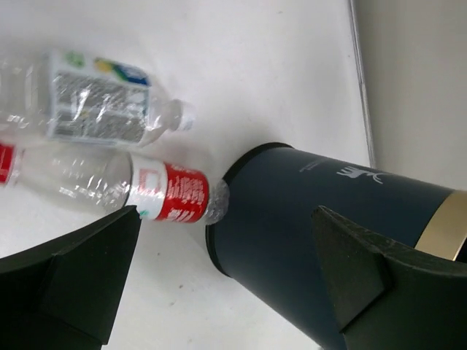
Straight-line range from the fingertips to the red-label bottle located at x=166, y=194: 135 mm.
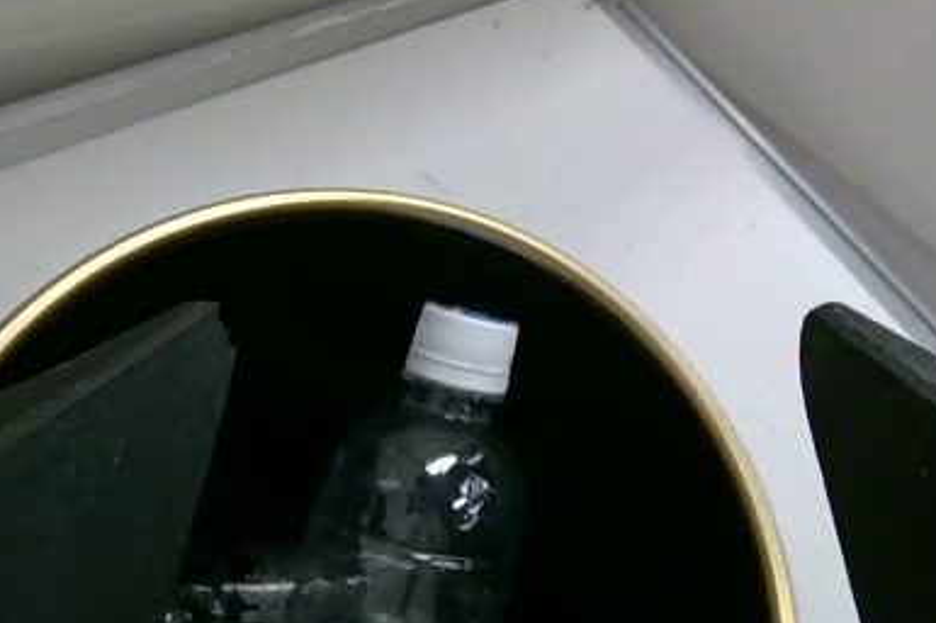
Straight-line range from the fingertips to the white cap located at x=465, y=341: 145 mm.
